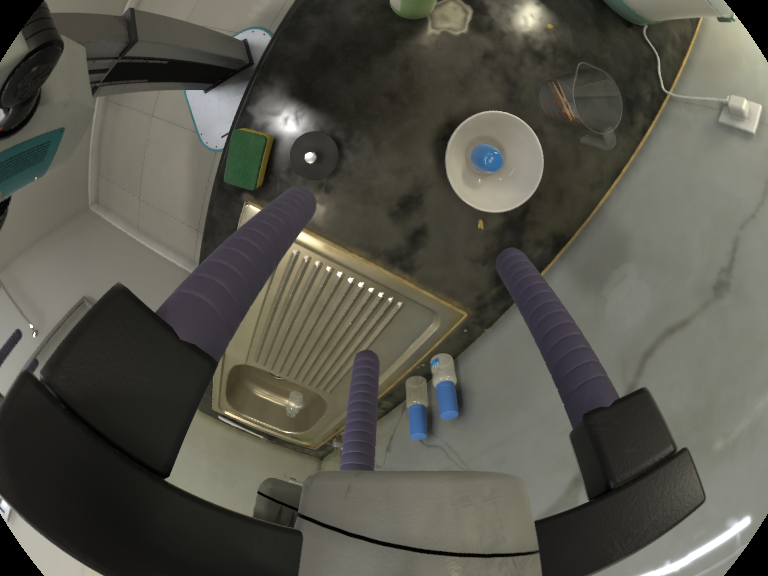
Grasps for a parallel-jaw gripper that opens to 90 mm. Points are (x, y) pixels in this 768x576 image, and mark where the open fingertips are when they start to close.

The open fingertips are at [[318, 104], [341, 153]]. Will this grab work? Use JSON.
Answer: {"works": false, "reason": "slips"}

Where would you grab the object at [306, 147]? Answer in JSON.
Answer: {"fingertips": [[304, 131], [326, 180]]}

